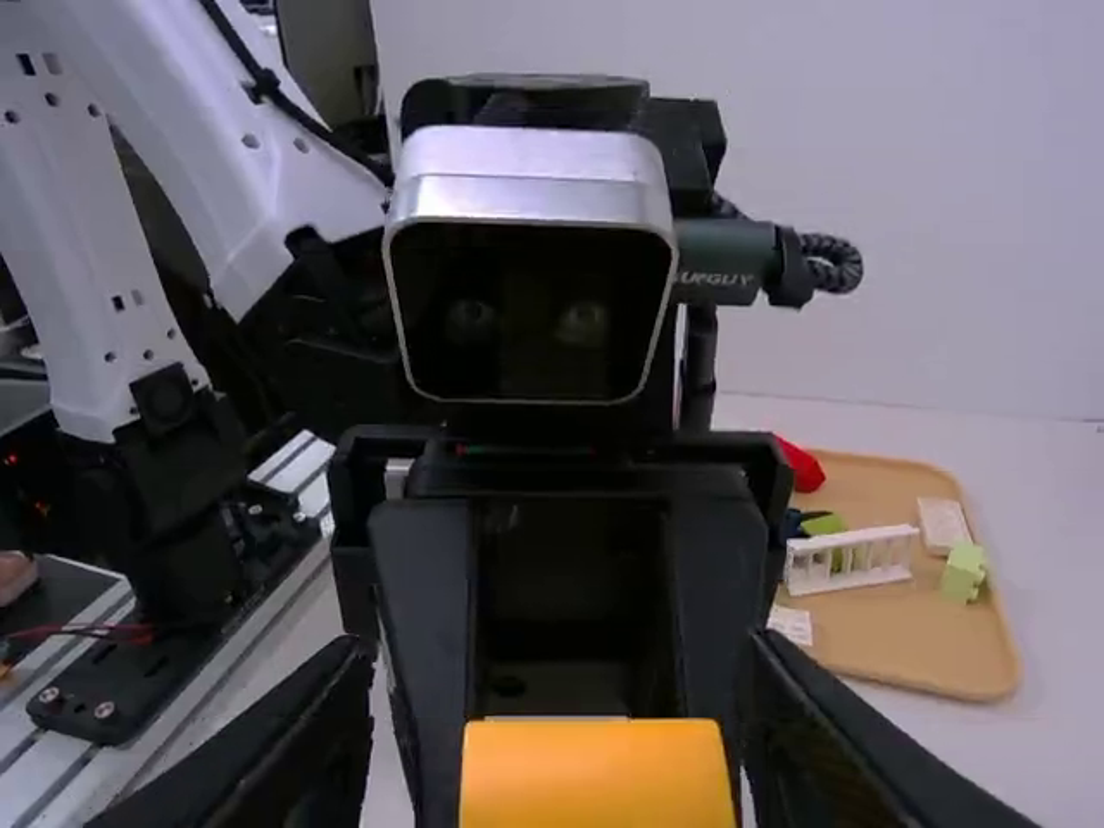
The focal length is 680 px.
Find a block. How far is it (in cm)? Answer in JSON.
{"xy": [599, 778], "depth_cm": 7.8}
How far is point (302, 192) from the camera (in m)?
0.234
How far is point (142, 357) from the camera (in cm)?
34.9
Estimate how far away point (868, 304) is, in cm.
71.1
